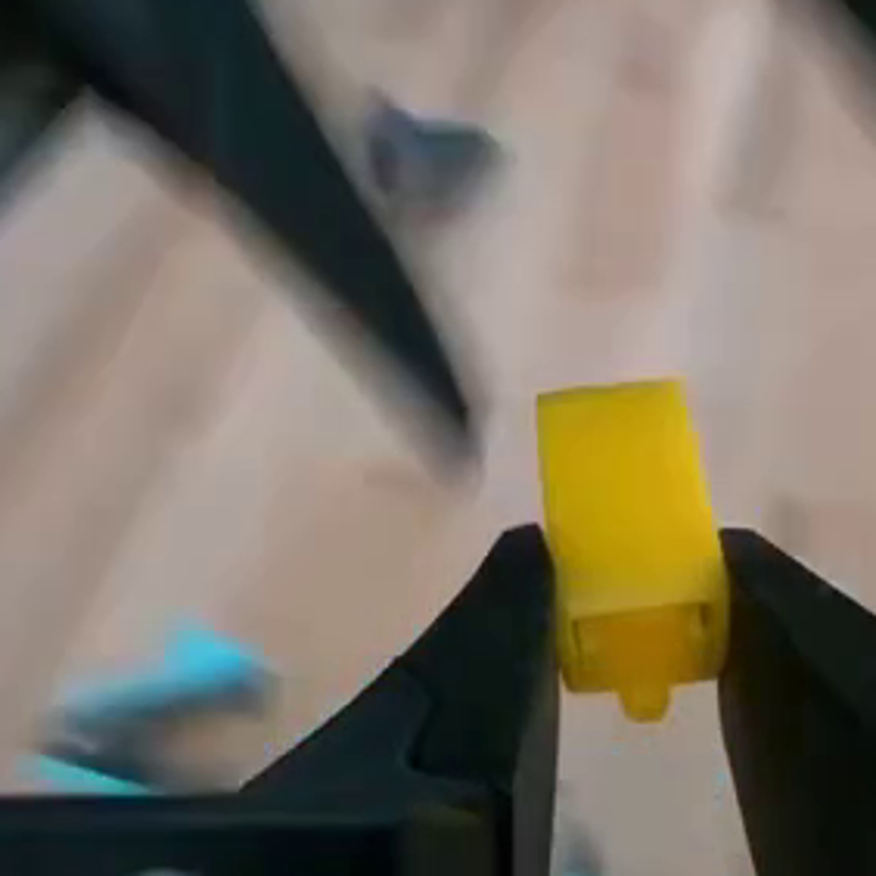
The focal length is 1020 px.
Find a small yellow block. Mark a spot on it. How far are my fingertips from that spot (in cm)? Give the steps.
Where the fingertips would meet: at (653, 586), depth ≈ 10.9 cm
Small yellow block: at (622, 495), depth ≈ 10.4 cm
Forward = object depth − fingertip depth = 10.4 − 10.9 = -0.5 cm
Right of the fingertips ≈ -0.4 cm
Down from the fingertips ≈ -1.0 cm
Straight-line distance = √(forward² + right² + down²) = √((-0.5)² + (-0.4)² + (-1.0)²) = 1.2 cm
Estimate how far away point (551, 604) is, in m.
0.09
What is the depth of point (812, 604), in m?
0.09
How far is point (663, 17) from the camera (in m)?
0.50
